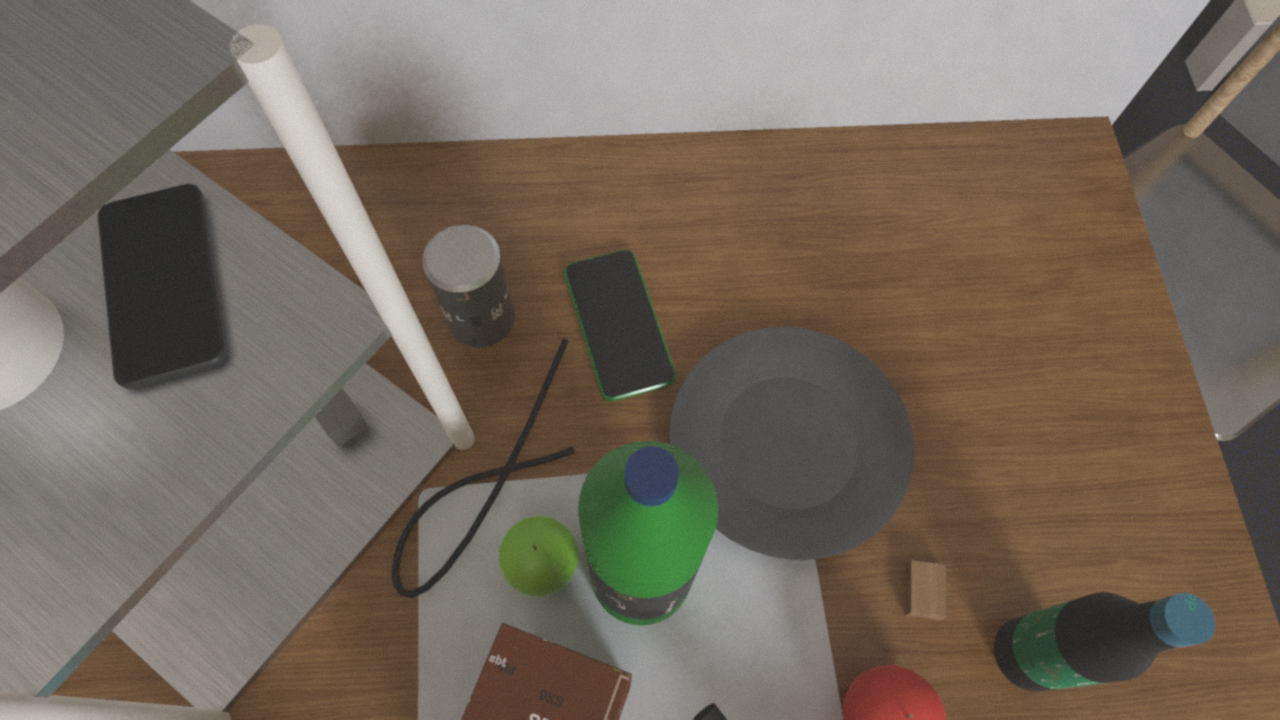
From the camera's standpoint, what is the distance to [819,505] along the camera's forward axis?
0.790 metres

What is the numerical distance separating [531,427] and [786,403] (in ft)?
0.784

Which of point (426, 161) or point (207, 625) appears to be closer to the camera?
point (207, 625)

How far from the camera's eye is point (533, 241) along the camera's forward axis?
89.9 centimetres

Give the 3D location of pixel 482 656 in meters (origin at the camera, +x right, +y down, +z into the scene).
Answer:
(-0.132, 0.248, 0.738)

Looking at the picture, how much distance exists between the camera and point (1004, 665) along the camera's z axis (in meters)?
0.731

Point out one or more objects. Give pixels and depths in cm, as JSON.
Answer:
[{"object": "block", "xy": [926, 590], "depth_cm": 75.0}, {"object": "cube", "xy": [341, 419], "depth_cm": 77.3}]

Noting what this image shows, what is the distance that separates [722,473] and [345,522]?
1.098 ft

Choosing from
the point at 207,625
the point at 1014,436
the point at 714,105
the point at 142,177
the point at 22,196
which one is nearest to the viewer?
the point at 22,196

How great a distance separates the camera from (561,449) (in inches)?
31.96

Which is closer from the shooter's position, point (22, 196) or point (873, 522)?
point (22, 196)

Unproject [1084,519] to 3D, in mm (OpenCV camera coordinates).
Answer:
(400, 143, 794)

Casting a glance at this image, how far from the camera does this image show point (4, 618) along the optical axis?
498mm

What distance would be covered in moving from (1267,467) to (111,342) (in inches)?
77.87

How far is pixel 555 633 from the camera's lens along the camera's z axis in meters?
0.746

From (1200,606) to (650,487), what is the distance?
1.150 feet

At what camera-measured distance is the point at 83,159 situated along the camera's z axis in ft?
1.084

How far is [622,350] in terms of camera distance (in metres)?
0.844
